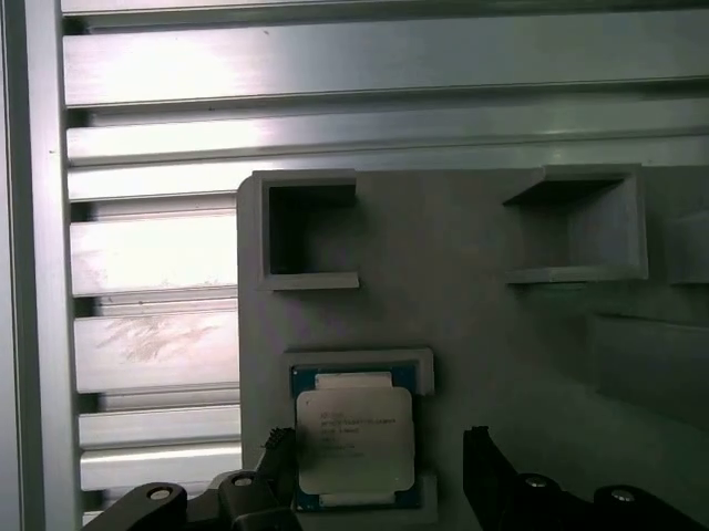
the point at (294, 315) depth value = 17.7 centimeters
estimated depth of the point at (619, 375) = 16.2 centimeters
the point at (687, 315) / the point at (294, 315) distance = 16.3 centimeters
point-to-point distance the point at (545, 70)–the point at (634, 159) = 5.5 centimeters
the point at (634, 159) depth from viewpoint = 18.8 centimeters
depth of the point at (687, 315) = 18.1 centimeters
